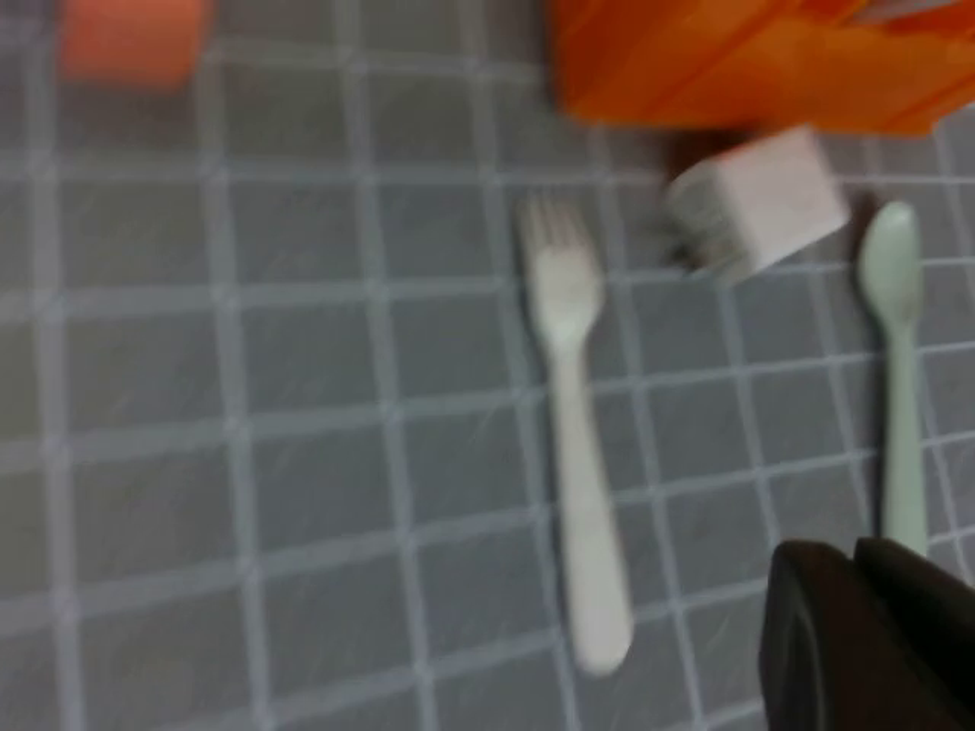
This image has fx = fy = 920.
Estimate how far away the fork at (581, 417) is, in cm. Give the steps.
Actual span ≈ 17.2 cm
Endpoints: (555, 202), (613, 669)
Span in the image = √((613 - 555)² + (669 - 202)²) = 471 px
Distance from the camera = focal length · actual span / span in the image = 920 · 17.2 / 471 = 33.6 cm
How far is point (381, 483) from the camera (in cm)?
30.0
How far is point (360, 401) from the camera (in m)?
0.304
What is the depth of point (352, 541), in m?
0.292
